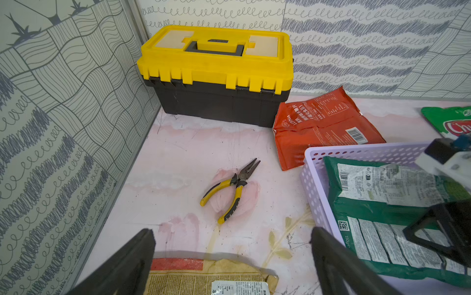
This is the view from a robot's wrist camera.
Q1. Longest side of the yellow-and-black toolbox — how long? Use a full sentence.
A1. The span of the yellow-and-black toolbox along its longest direction is 13.4 in.

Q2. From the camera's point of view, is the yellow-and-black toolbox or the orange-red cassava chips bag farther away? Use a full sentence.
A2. As for the orange-red cassava chips bag and the yellow-and-black toolbox, the farther away is the orange-red cassava chips bag.

